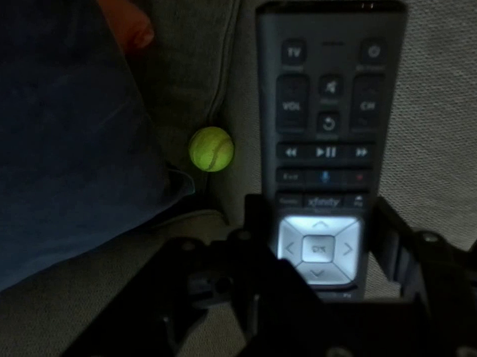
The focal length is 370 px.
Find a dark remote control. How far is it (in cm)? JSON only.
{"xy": [328, 41], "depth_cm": 11.6}
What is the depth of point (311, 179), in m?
0.139
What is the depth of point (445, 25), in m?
0.273
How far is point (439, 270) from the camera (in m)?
0.099
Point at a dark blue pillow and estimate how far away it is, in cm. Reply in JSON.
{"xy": [48, 178], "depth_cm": 25.9}
